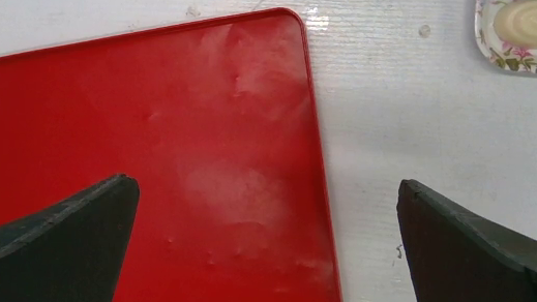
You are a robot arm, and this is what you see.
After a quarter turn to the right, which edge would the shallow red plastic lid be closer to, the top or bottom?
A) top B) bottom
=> A
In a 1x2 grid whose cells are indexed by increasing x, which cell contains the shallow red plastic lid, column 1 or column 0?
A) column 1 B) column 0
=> B
